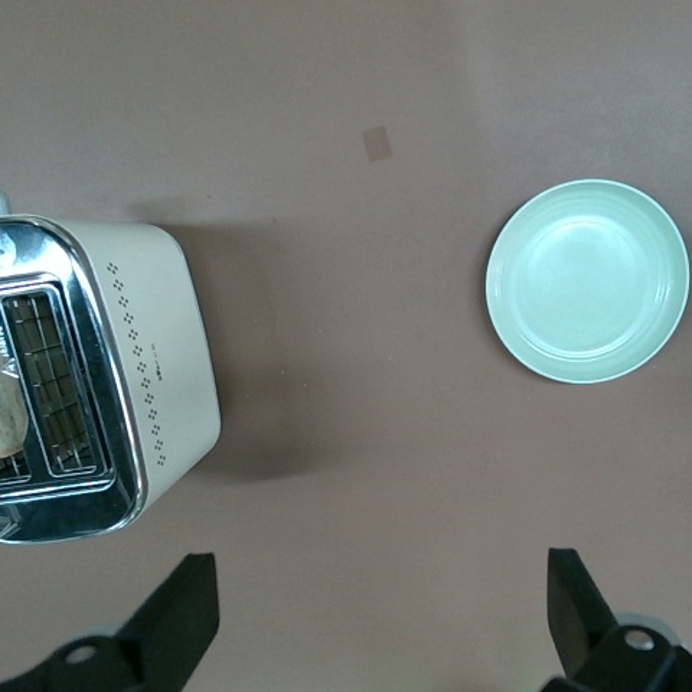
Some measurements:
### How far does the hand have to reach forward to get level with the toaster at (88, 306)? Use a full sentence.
Along where the gripper points, the separation between its tips and the toaster at (88, 306) is 9.6 inches.

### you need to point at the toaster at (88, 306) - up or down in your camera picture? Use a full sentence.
In the wrist camera frame, the gripper points at the toaster at (88, 306) by going up.

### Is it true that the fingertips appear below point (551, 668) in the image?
No.

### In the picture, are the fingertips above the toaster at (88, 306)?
No.

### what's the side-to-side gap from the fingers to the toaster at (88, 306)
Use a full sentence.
Laterally, the toaster at (88, 306) lies away from the gripper tips by 9.1 inches left.

